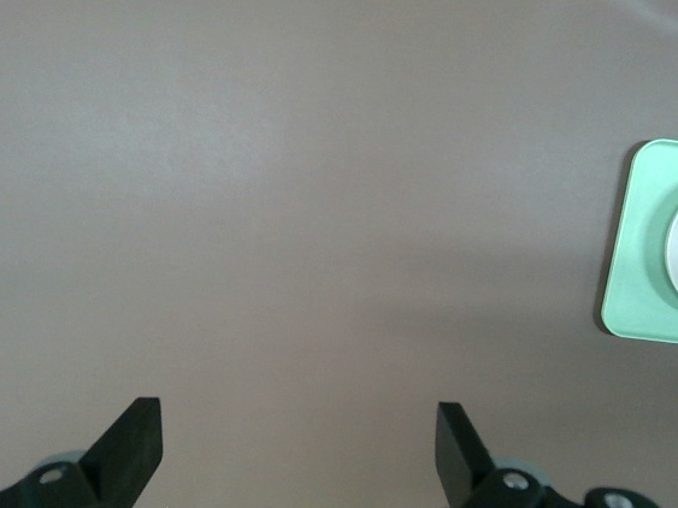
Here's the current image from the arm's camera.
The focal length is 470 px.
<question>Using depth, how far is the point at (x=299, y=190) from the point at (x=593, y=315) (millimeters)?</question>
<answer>435</answer>
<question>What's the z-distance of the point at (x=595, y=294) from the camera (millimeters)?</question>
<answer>639</answer>
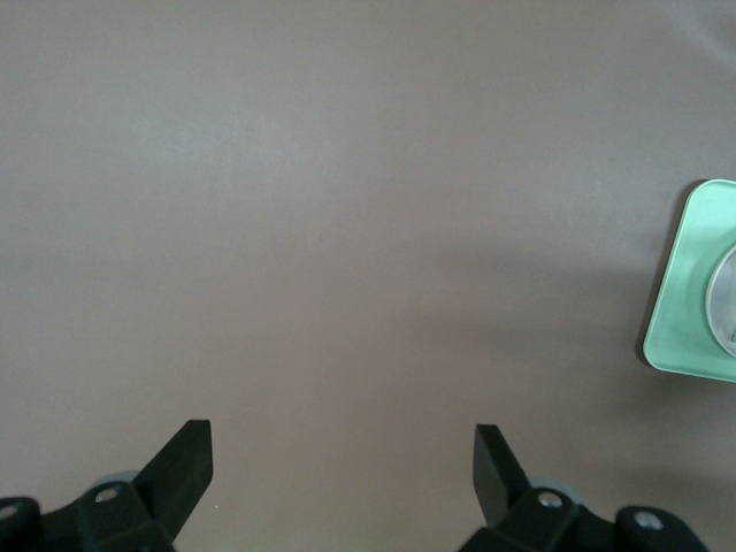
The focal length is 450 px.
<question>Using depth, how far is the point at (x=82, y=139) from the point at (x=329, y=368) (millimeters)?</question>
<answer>448</answer>
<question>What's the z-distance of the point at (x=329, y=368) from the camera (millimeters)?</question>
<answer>633</answer>
